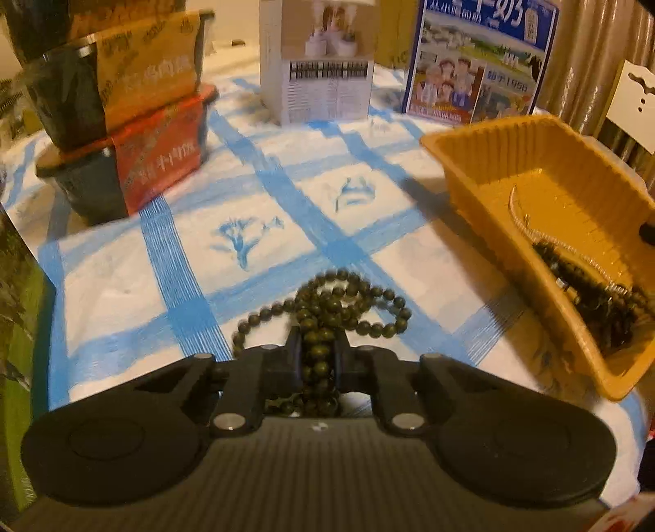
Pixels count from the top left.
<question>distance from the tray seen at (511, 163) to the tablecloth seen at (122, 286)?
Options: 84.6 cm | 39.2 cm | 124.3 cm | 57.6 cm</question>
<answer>39.2 cm</answer>
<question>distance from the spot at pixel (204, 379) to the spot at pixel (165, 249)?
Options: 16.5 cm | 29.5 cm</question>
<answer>16.5 cm</answer>
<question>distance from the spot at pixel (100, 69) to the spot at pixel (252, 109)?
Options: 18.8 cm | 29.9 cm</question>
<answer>29.9 cm</answer>
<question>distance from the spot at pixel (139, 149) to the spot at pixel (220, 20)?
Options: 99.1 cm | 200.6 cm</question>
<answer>99.1 cm</answer>
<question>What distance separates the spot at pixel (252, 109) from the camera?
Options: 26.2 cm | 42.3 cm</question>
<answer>42.3 cm</answer>
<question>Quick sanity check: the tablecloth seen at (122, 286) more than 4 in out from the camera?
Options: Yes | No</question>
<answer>Yes</answer>
